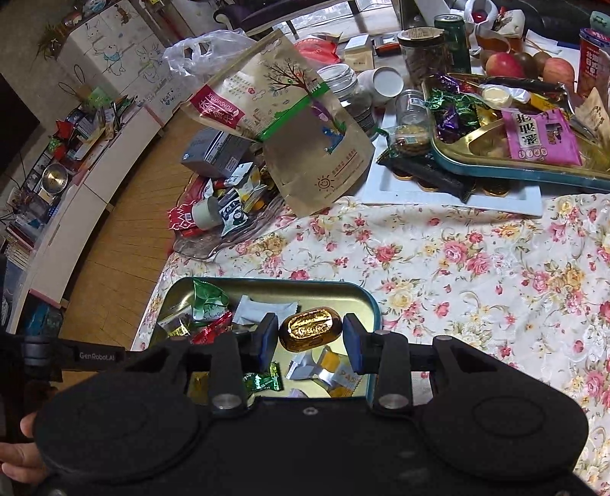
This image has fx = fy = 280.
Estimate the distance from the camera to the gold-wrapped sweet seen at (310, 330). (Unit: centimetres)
13.5 centimetres.
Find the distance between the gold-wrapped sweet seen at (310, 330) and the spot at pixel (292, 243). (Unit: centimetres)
23.9 centimetres.
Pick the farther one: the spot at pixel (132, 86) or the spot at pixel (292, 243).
The spot at pixel (132, 86).
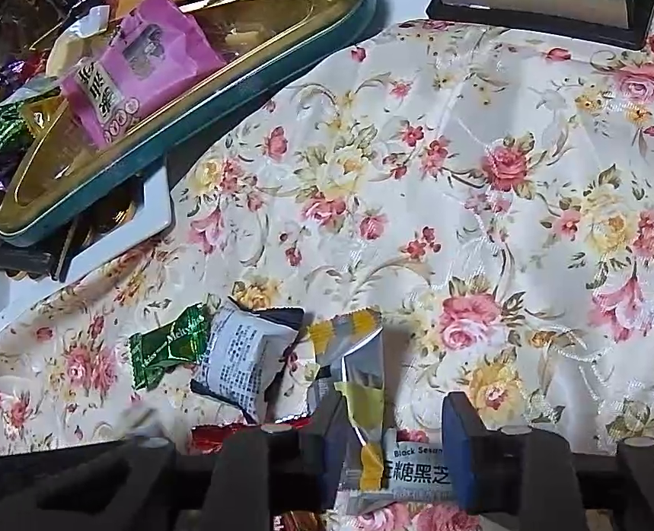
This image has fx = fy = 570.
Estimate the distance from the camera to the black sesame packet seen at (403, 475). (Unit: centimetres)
20.1 centimetres.
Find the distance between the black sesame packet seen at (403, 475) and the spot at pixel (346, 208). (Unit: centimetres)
13.1 centimetres.
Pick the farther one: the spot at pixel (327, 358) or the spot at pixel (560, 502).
The spot at pixel (327, 358).
